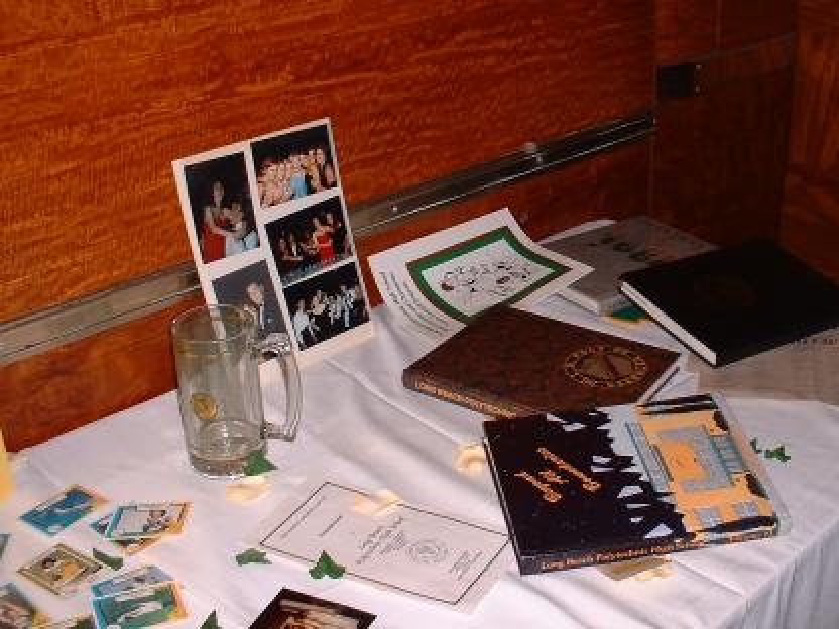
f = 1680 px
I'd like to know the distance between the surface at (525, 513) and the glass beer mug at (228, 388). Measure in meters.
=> 0.34 m
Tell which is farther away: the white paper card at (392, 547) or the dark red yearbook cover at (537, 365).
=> the dark red yearbook cover
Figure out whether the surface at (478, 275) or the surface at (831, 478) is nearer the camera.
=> the surface at (831, 478)
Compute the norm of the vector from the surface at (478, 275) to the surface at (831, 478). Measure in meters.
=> 0.56 m
